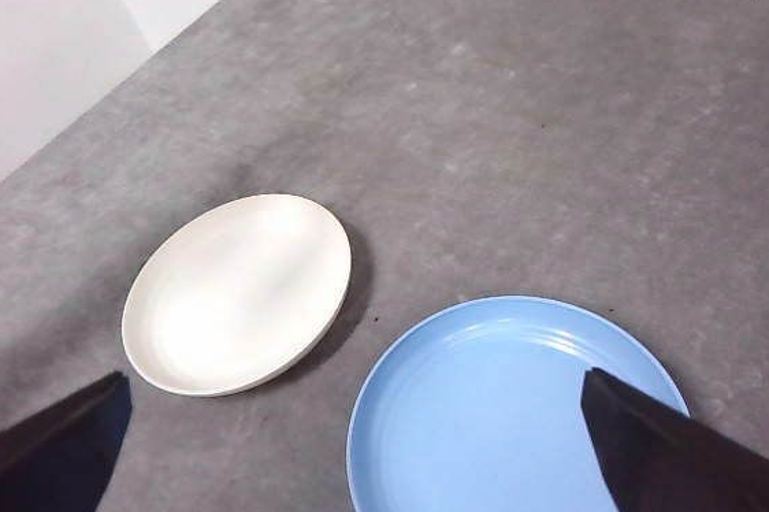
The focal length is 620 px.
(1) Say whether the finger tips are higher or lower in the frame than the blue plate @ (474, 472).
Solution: The finger tips are higher in the frame.
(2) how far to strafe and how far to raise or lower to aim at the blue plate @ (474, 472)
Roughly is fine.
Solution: 3 inches to the right and 8 inches down, roughly.
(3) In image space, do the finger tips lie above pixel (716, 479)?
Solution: Yep.
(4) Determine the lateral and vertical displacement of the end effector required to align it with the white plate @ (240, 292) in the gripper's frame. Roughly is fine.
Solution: The alignment correction needed for the white plate @ (240, 292) in the end effector's frame is 4 inches to the left and 6 inches down.
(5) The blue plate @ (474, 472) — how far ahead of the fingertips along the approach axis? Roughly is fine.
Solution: Approx. 8 inches.
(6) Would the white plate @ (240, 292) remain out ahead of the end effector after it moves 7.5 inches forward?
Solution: Yep.
